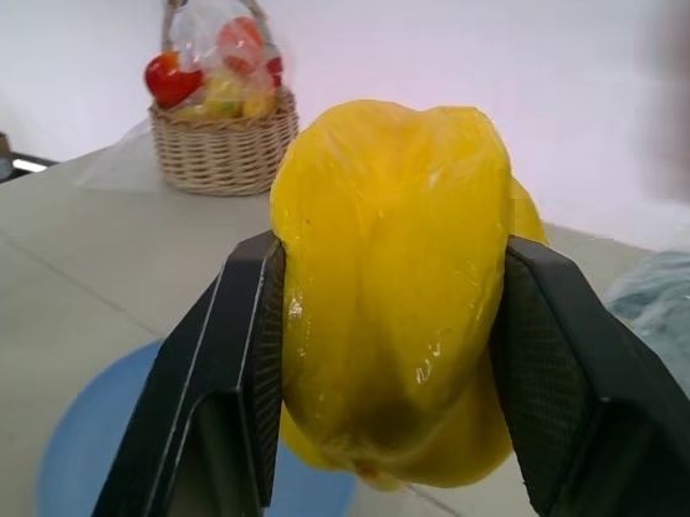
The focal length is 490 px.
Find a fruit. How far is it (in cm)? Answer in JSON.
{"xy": [397, 286], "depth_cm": 7.5}
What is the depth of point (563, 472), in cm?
6.3
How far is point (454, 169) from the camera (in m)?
0.081
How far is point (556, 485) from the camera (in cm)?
6.4
